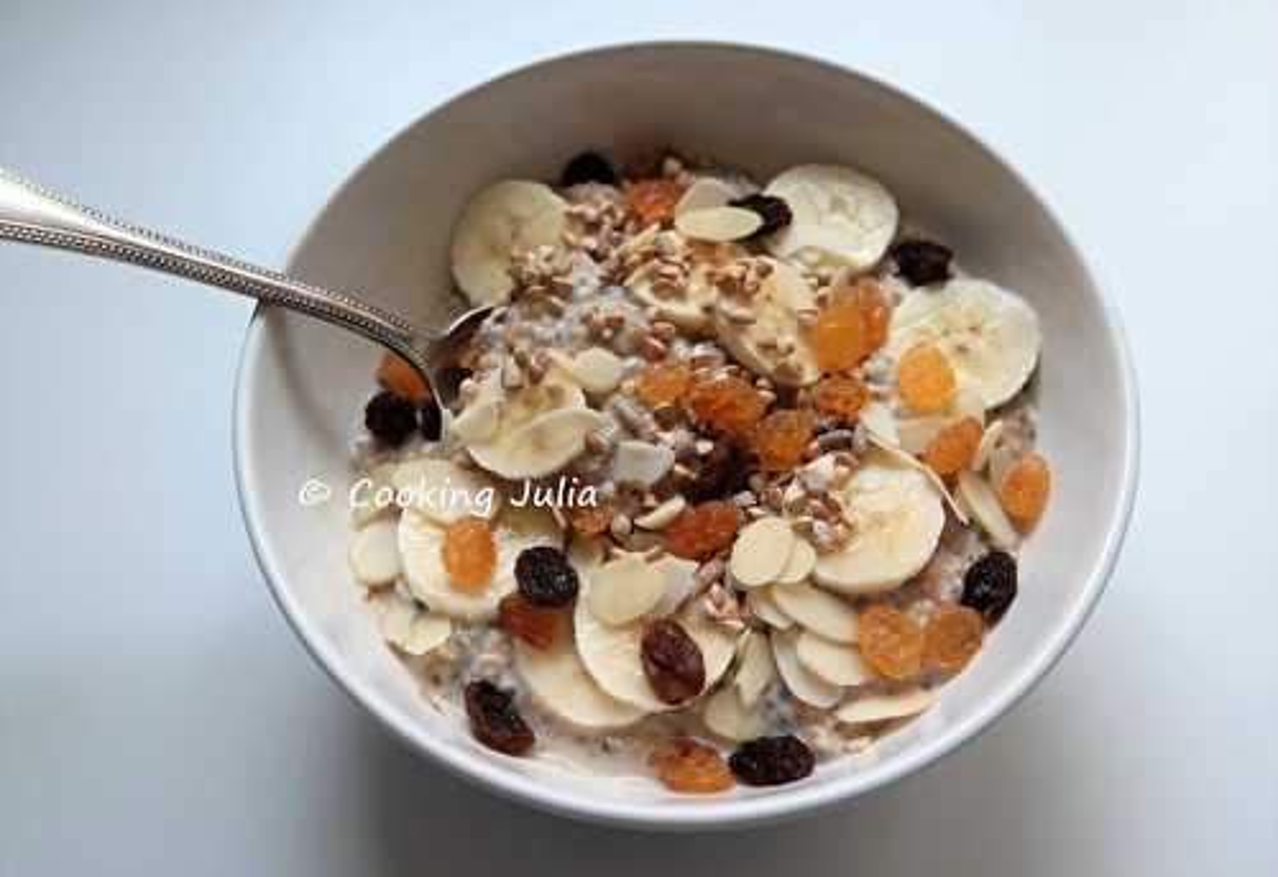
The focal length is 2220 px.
The depth of the white ceramic bowl is 46 centimetres.
The vector from the bowl rim @ (732, 806) to the sliced almond @ (885, 706) has a length of 4 centimetres.
The image puts the dried fruit @ (849, 328) at a depth of 43 centimetres.
The camera is separated from the dark raisin @ (673, 663) by 40 centimetres.
Looking through the camera, the bowl rim is about 37 centimetres away.
Looking at point (484, 346) and point (223, 19), the camera sits closer to point (484, 346).
